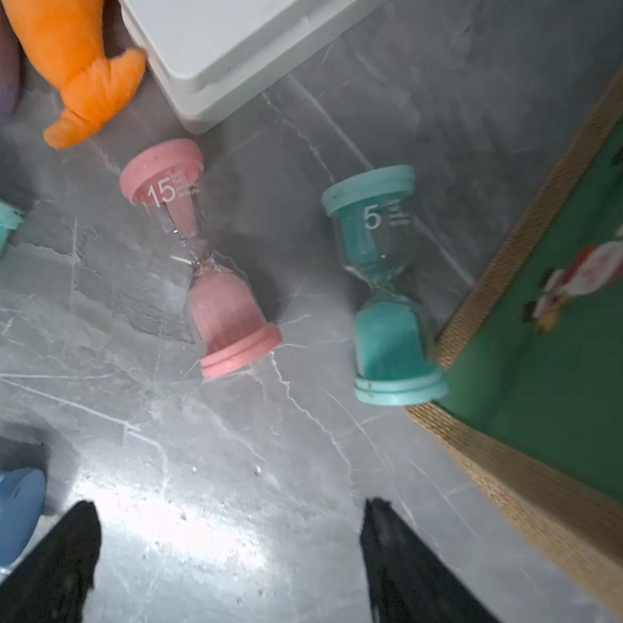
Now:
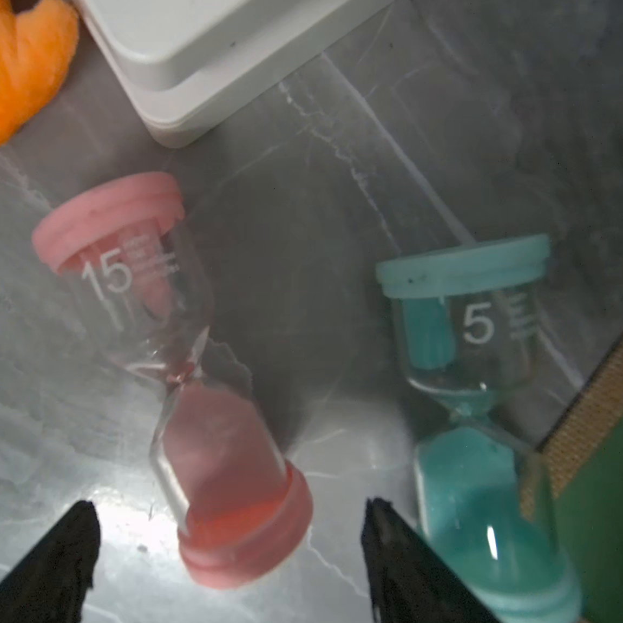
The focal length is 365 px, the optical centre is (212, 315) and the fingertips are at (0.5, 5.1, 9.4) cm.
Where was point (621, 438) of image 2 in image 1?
[496, 314]
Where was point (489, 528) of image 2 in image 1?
[391, 352]
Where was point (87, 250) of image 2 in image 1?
[150, 180]
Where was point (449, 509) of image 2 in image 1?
[374, 351]
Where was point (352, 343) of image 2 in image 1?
[313, 256]
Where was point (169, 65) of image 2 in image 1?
[196, 80]
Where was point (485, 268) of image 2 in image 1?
[373, 182]
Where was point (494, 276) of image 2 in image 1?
[378, 187]
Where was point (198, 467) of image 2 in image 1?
[211, 311]
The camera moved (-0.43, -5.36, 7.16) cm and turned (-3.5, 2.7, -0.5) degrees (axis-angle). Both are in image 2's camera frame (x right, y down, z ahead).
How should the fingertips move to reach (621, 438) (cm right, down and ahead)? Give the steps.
Same point in image 1: (496, 314)
Lens distortion: small
Without the rotation = (496, 314) rotated by (3.5, -2.7, 0.5) degrees = (470, 294)
Shift in x = 470 - 621 = -151 px
Pixels from centre = 470 - 212 = 258 px
Depth = (focal length × move right - pixels from centre × move ahead) / shift = (365 × (-0.43) - 258 × 7.16) / (-151) = (-156.95 - 1847.28) / (-151) = -2004.23 / (-151) = 13.3 cm
Right of the camera ≈ 14.9 cm
Down from the camera ≈ 4.2 cm
From the fingertips = (right, down, depth) - fingertips = (14.9, 4.2, 13.3) - (0.5, 5.1, 9.4) = (14.4, -0.9, 3.9) cm
Would closing now pinch that exact spot? no
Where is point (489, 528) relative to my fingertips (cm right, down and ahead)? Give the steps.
Same point in image 1: (391, 352)
Lens distortion: small
Without the rotation = (391, 352) rotated by (3.5, -2.7, 0.5) degrees = (369, 330)
Shift in y = 330 - 528 = -198 px
Pixels from centre = 330 - 315 = 15 px
Depth = (focal length × move down - pixels from centre × move ahead) / shift = (365 × (-5.36) - 15 × 7.16) / (-198) = (-1956.4 - 107.4) / (-198) = -2063.8 / (-198) = 10.4 cm
Right of the camera ≈ 7.9 cm
Down from the camera ≈ 5.6 cm
From the fingertips = (right, down, depth) - fingertips = (7.9, 5.6, 10.4) - (0.5, 5.1, 9.4) = (7.4, 0.5, 1.0) cm
Would closing now pinch that exact spot? no
